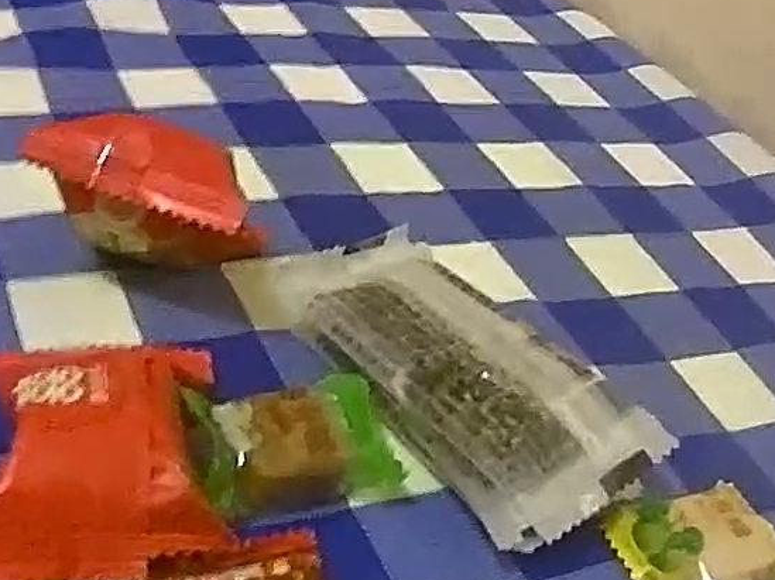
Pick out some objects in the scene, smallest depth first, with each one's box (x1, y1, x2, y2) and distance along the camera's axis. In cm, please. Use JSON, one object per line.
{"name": "clear plastic snack packet", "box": [181, 373, 407, 521], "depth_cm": 20.6}
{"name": "clear plastic snack packet", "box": [280, 236, 676, 552], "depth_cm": 20.9}
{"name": "red snack packet", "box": [21, 113, 265, 267], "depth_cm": 22.1}

